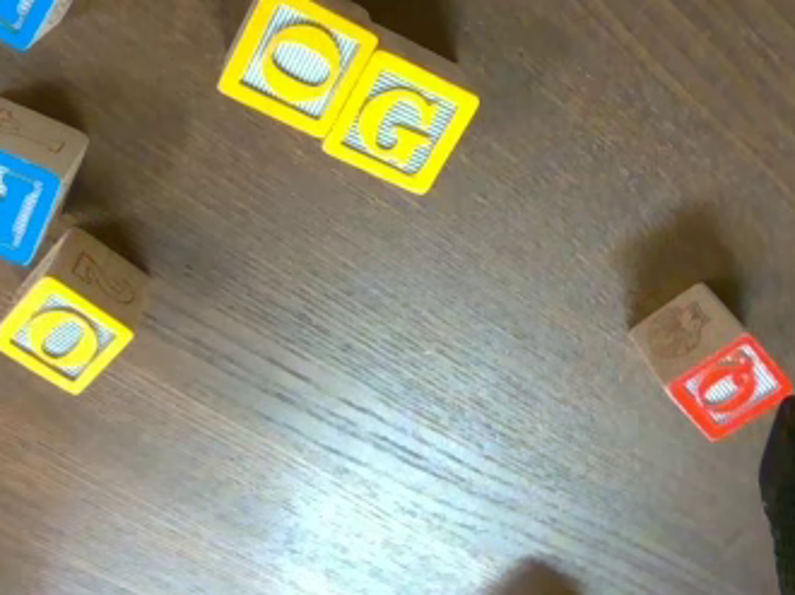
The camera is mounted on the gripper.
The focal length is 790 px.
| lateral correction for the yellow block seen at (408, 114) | 2.0 centimetres right |
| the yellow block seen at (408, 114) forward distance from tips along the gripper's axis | 11.6 centimetres |
